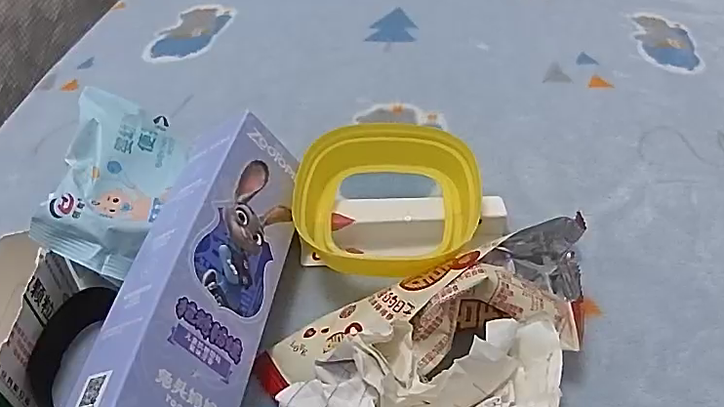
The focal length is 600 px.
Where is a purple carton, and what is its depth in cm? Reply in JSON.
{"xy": [172, 359], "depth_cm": 17.3}
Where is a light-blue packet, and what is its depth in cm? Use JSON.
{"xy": [123, 161], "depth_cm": 24.3}
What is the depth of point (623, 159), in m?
0.284
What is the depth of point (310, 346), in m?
0.209
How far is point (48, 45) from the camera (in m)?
0.701
